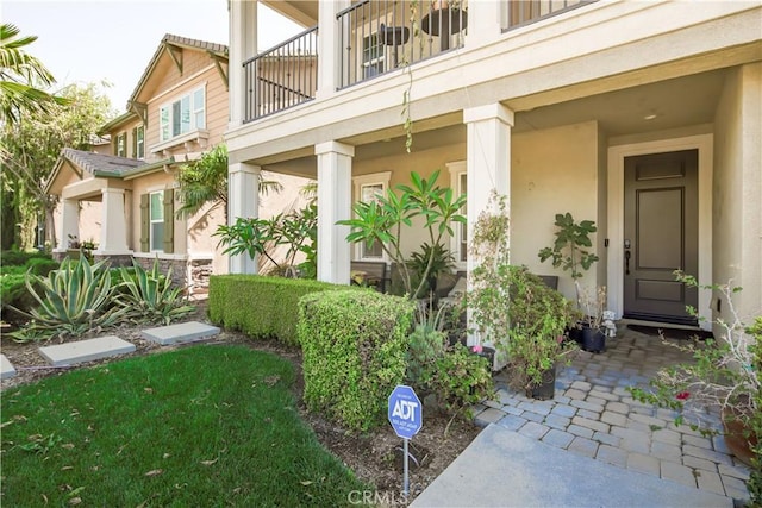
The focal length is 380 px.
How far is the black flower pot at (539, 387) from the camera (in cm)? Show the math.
Opposite edges: (549, 368), (549, 399)
Physical size ~ 28.8 cm
Apparent size = 399 - 368 = 31 px
Depth = focal length * physical size / apparent size = 380 * 28.8 / 31 = 353.0 cm
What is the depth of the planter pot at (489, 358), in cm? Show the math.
Opposite edges: (473, 346), (493, 370)
Physical size ~ 31.1 cm
Apparent size = sqrt((493 - 473)**2 + (370 - 346)**2) = 31 px
Depth = focal length * physical size / apparent size = 380 * 31.1 / 31 = 381.2 cm
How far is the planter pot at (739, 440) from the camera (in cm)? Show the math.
Opposite edges: (722, 411), (752, 459)
Physical size ~ 37.0 cm
Apparent size = sqrt((752 - 722)**2 + (459 - 411)**2) = 57 px
Depth = focal length * physical size / apparent size = 380 * 37.0 / 57 = 246.7 cm
